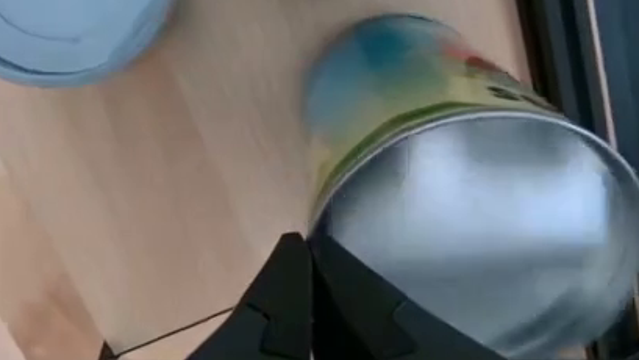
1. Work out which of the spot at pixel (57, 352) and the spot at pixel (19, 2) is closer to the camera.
The spot at pixel (19, 2)
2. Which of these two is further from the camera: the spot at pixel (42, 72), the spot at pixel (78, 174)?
The spot at pixel (78, 174)
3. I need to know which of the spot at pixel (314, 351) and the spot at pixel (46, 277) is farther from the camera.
The spot at pixel (46, 277)
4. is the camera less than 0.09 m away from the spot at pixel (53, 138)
No
